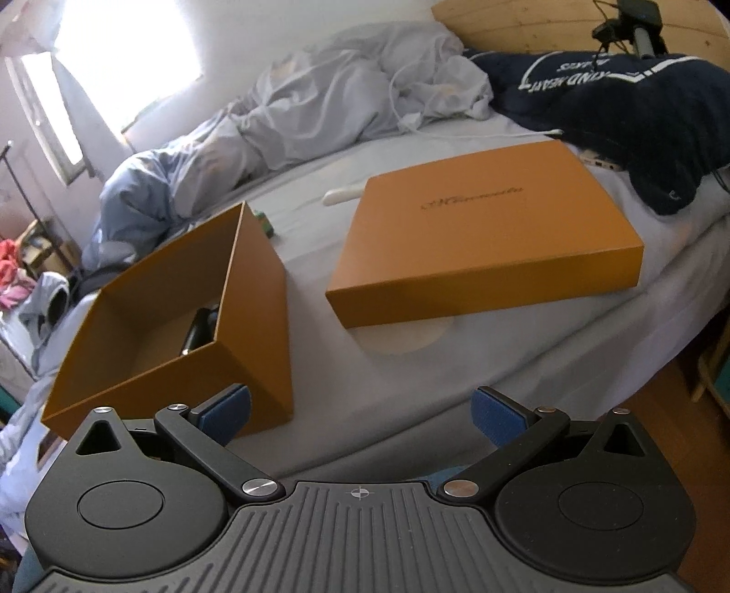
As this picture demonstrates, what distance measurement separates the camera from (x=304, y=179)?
72.7 centimetres

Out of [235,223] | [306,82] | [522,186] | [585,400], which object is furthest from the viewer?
[306,82]

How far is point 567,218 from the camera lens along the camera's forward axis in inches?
9.45

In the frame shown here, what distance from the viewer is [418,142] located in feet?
2.08

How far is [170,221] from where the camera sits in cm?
88.5

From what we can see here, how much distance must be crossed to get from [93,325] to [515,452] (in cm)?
47.6

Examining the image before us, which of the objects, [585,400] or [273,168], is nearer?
[585,400]

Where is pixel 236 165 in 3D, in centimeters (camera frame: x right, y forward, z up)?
(-34.3, 83.9, 38.4)

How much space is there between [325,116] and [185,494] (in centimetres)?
89.3

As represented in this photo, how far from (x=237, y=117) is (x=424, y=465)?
3.454 ft

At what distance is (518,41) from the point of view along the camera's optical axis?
0.70m

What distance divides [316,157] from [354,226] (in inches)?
22.06

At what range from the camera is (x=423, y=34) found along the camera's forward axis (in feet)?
2.70

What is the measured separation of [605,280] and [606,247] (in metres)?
0.03

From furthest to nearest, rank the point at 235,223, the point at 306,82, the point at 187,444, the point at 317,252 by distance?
the point at 306,82 → the point at 317,252 → the point at 235,223 → the point at 187,444

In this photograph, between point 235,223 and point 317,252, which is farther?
point 317,252

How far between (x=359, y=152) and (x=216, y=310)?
1.690ft

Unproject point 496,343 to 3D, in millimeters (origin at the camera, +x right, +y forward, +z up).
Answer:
(100, 243, -27)

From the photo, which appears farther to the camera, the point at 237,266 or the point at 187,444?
the point at 237,266

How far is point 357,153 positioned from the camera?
71.6 centimetres

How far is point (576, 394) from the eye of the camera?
0.763 ft

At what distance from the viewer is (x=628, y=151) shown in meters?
0.27

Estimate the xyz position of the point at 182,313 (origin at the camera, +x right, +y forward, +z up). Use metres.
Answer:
(-0.251, 0.435, -0.009)
